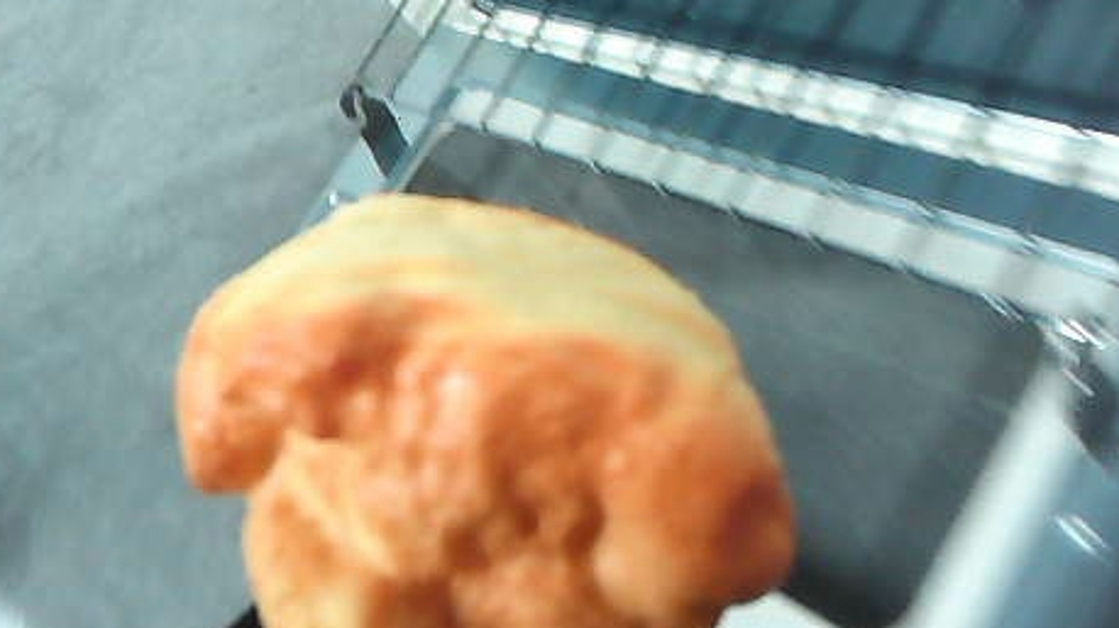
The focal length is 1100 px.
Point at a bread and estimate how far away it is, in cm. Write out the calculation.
Pixel: (487, 499)
Edges: (264, 625), (754, 393)
Span in pixels = √((754 − 264)² + (625 − 393)²) = 542 px
True span ≈ 4.1 cm
Depth = focal length × true span / span in pixels = 1100 × 4.1 / 542 = 8.3 cm
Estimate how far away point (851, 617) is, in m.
0.29
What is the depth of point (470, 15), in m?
0.42
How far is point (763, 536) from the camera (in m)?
0.08
